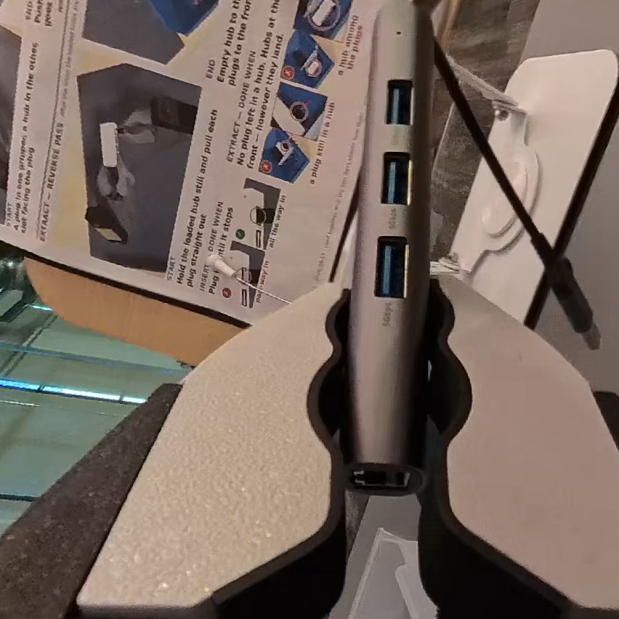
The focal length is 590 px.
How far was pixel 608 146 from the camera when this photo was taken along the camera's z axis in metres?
0.352

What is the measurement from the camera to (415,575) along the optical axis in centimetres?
29.0

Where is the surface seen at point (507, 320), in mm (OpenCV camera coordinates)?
(39, 2, 107)

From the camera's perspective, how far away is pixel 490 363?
0.096 m

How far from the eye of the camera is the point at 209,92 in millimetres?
376

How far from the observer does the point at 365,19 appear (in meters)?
0.339

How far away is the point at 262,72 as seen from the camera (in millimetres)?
366

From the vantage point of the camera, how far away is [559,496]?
71 millimetres

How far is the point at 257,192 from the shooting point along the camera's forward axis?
384 mm

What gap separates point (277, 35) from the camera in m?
0.358

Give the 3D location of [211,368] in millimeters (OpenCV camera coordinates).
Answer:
(-15, 10, 101)

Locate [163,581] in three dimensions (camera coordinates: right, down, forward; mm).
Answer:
(-15, 30, 67)
